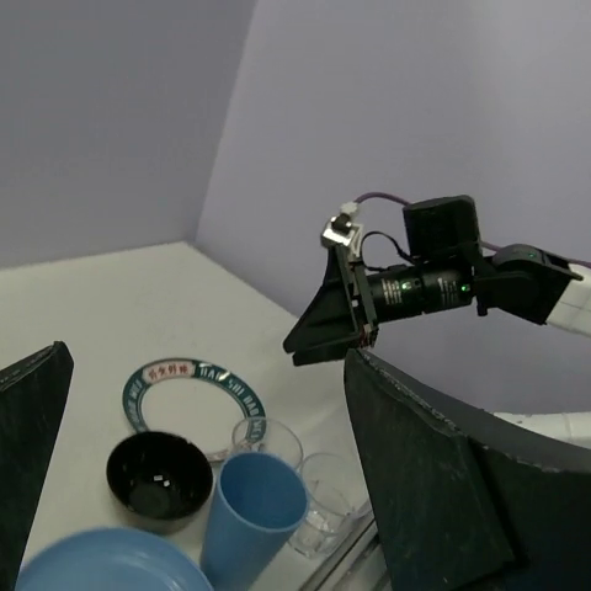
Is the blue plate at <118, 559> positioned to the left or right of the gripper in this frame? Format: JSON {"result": "left"}
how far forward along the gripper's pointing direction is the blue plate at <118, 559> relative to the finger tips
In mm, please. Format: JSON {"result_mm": 16}
